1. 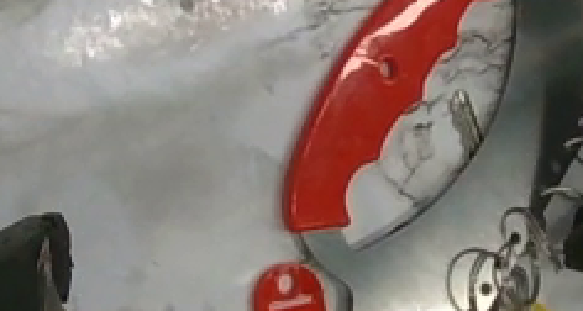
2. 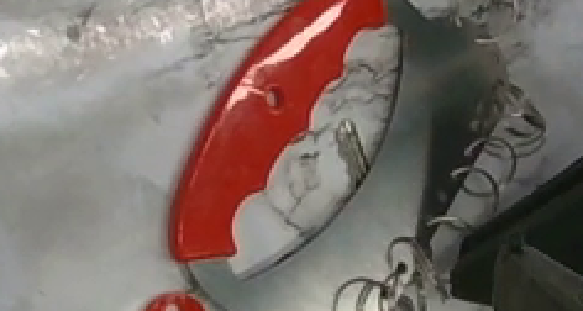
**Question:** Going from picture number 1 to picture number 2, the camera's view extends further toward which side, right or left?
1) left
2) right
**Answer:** 2

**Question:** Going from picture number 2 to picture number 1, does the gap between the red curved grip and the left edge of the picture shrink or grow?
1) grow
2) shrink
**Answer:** 1

